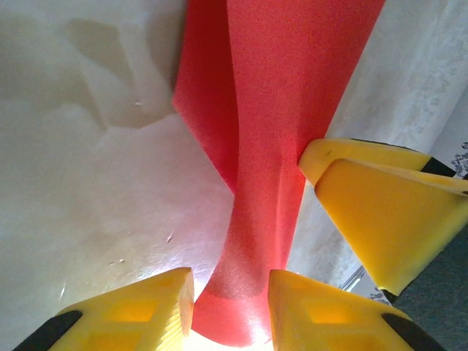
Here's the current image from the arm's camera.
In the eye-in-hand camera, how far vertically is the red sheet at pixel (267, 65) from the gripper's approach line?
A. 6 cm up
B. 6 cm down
A
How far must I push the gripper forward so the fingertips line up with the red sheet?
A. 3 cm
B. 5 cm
A
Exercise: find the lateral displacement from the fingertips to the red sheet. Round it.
1 cm right
